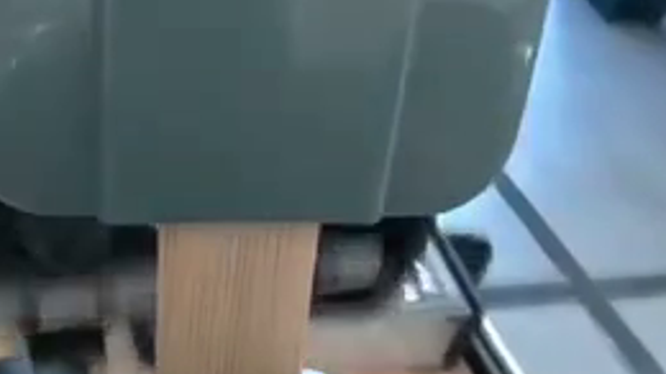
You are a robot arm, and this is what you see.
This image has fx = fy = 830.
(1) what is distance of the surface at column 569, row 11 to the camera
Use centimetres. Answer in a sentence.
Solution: It's about 352.8 cm away.
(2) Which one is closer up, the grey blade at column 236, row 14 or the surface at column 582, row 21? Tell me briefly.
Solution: The grey blade at column 236, row 14, it seems.
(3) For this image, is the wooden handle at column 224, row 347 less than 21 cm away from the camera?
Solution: yes
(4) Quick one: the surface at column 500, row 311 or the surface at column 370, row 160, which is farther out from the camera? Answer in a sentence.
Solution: That would be the surface at column 500, row 311.
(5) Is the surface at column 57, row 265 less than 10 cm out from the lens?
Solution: no
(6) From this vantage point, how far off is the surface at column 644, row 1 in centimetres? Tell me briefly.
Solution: About 350.6 cm.
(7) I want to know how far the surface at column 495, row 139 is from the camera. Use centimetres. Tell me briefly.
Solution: Maybe 8.9 cm.
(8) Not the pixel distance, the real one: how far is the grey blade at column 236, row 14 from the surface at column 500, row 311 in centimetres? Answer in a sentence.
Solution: The distance is about 202.5 cm.
